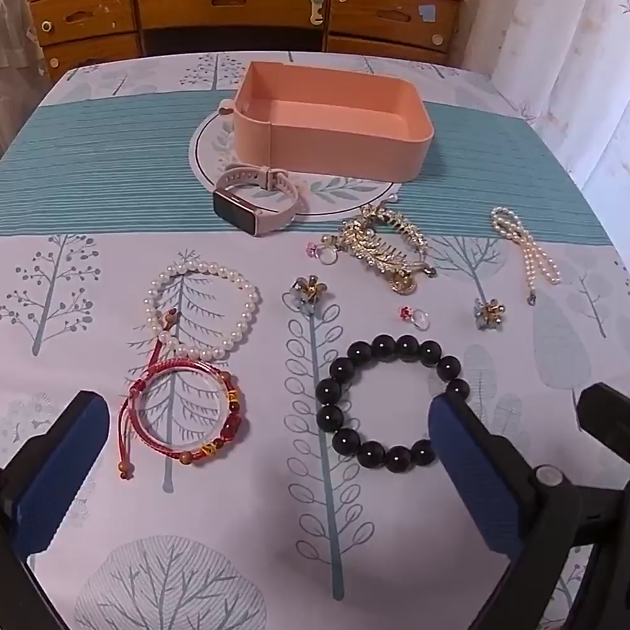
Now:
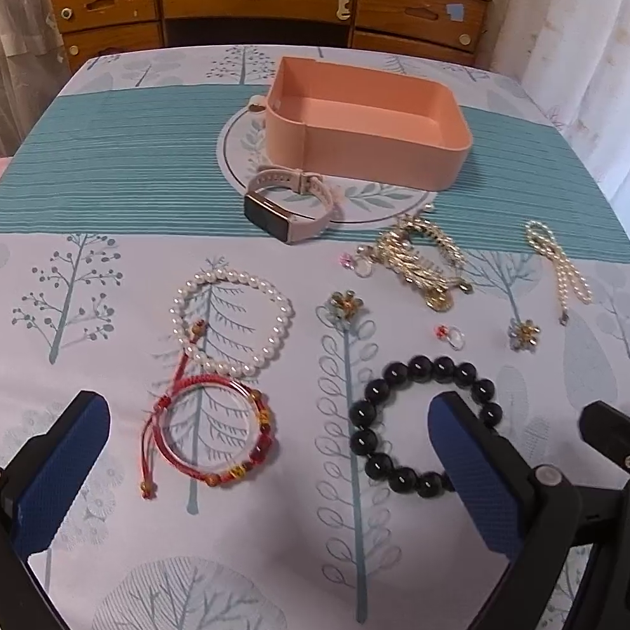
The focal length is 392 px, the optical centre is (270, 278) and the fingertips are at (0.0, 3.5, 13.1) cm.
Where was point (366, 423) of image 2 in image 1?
[332, 401]
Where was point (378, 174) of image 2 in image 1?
[343, 168]
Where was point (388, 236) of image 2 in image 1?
[352, 225]
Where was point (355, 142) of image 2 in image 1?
[320, 139]
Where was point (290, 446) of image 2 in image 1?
[260, 424]
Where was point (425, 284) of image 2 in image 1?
[388, 269]
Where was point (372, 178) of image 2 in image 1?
[337, 172]
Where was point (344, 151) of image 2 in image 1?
[310, 148]
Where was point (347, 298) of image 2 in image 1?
[311, 283]
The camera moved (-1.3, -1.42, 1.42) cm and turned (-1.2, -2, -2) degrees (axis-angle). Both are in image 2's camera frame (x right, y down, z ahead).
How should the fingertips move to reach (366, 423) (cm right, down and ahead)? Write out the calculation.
In image 1: (332, 401)
Lens distortion: too large to triangulate
Depth by eye: about 21.4 cm
Right of the camera: about 5.7 cm
Down from the camera: about 8.5 cm
From the fingertips = (right, down, depth) - fingertips = (5.7, 8.5, 21.4) - (0.0, 3.5, 13.1) = (5.7, 5.0, 8.3) cm
Is that point where the fingertips would close? no
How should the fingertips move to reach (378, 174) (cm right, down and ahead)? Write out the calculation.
In image 1: (343, 168)
Lens distortion: too large to triangulate
Depth by eye: about 33.5 cm
Right of the camera: about 9.8 cm
Down from the camera: about -9.4 cm
From the fingertips = (right, down, depth) - fingertips = (9.8, -9.4, 33.5) - (0.0, 3.5, 13.1) = (9.8, -12.9, 20.4) cm
Is that point where the fingertips would close? no
